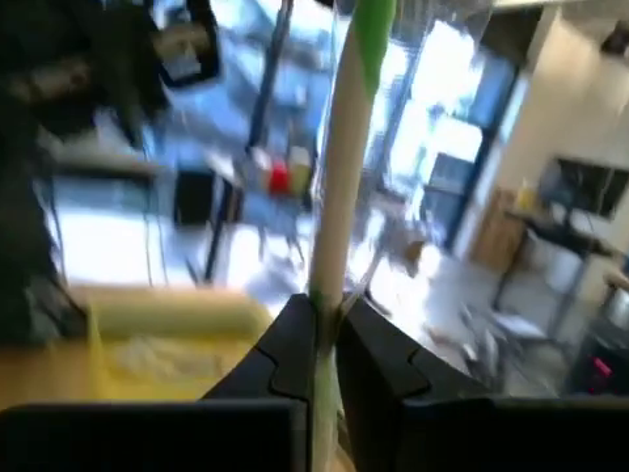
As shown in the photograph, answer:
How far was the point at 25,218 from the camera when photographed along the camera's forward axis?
0.472 meters

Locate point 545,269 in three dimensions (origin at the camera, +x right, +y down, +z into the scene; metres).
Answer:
(2.078, 0.302, 3.942)

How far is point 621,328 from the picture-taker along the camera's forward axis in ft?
8.926

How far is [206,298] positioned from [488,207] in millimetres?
4497

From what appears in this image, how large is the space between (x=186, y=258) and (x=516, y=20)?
380.3cm

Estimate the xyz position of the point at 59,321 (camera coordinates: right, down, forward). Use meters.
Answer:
(-0.338, 0.114, 0.538)

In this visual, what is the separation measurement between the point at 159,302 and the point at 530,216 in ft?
11.274

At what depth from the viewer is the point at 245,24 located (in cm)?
338.3

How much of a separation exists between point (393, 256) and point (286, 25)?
236.7 cm

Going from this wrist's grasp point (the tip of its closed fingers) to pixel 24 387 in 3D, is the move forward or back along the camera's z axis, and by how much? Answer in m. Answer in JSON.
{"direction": "forward", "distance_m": 0.332}

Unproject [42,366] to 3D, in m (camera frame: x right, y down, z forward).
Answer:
(-0.324, 0.155, 0.482)

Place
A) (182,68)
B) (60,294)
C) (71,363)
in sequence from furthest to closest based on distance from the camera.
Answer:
(60,294)
(71,363)
(182,68)

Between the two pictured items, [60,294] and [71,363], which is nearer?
[71,363]

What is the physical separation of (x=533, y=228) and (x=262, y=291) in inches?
85.44

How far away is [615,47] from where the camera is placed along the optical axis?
13.268ft

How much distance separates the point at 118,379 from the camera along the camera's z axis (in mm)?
490

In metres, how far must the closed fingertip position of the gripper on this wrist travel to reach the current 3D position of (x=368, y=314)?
0.021

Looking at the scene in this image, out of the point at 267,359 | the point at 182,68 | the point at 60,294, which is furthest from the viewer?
the point at 60,294

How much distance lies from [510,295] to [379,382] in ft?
14.056

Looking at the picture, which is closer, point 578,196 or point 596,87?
point 578,196

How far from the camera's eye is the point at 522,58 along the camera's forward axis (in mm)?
4246

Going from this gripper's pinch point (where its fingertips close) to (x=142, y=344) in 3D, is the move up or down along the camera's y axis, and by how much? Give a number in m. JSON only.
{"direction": "down", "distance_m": 0.127}

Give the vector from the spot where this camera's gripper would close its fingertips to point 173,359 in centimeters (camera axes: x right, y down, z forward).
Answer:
(-19.2, 14.7, 44.4)

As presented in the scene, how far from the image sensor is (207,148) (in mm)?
3709

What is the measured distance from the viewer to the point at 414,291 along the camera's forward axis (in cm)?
387.4

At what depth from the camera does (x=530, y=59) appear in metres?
4.254
